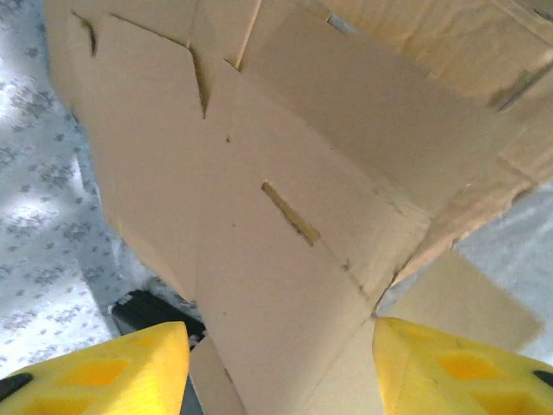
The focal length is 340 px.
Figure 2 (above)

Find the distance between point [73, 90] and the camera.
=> 42.5 cm.
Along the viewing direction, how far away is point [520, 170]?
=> 18.7 cm.
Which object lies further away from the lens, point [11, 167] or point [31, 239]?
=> Point [31, 239].
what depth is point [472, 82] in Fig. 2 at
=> 18.0 cm.
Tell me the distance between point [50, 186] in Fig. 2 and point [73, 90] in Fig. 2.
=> 16.6 cm.
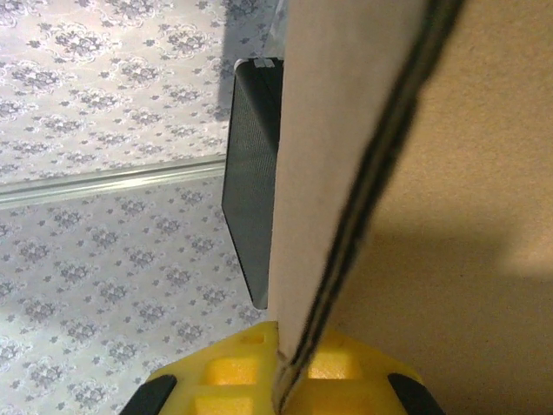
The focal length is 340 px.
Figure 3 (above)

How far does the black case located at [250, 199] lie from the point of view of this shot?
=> 41.6 cm.
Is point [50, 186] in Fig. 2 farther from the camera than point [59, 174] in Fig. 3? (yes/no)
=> No.
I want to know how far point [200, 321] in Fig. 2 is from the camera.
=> 54.2 cm.
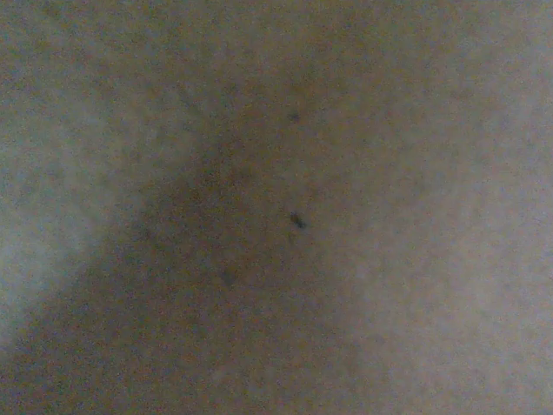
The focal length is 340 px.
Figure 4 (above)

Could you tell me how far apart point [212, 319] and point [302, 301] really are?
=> 0.9 cm.
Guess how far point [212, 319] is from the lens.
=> 3.4 cm.
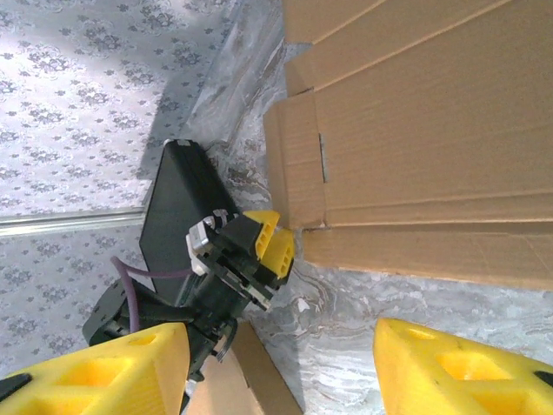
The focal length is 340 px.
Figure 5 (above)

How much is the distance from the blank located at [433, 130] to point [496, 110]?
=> 4.9 cm.
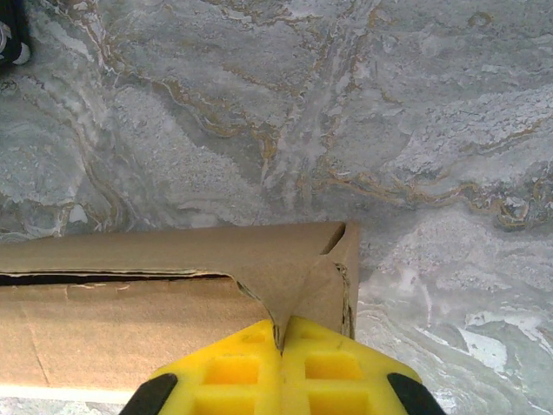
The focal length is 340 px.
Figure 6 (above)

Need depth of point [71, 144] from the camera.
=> 33.1 cm.
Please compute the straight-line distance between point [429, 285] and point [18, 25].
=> 44.5 cm.
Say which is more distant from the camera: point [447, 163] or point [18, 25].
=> Point [18, 25].
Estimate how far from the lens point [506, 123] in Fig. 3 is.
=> 12.5 cm.
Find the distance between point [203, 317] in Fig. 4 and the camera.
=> 3.4 cm.
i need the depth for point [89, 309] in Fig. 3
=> 66.2 cm.
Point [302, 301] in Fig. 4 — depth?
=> 3.5 cm.
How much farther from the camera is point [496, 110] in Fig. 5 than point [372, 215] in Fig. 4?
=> 21.6 cm.
